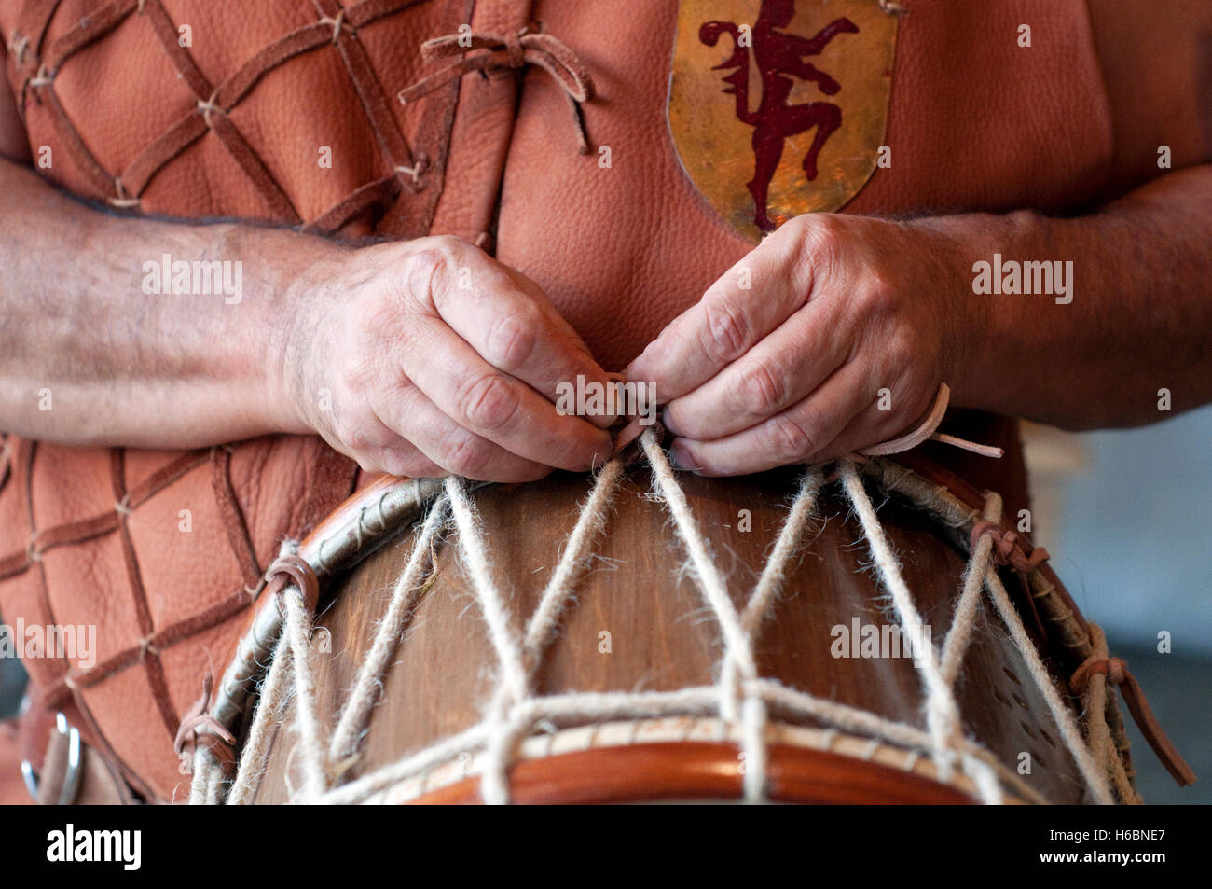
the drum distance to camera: 479 mm
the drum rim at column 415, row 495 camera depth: 564 mm
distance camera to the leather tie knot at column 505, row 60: 606 mm
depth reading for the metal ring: 757 mm
